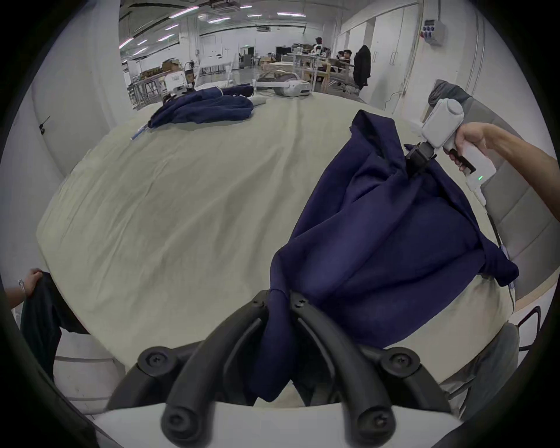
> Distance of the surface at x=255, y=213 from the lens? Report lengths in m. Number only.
0.214
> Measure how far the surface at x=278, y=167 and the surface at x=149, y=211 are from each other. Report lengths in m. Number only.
0.225
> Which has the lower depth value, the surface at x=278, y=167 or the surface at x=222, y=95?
surface at x=278, y=167
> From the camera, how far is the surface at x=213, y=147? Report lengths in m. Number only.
0.303
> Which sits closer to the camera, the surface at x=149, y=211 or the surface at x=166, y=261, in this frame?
surface at x=166, y=261
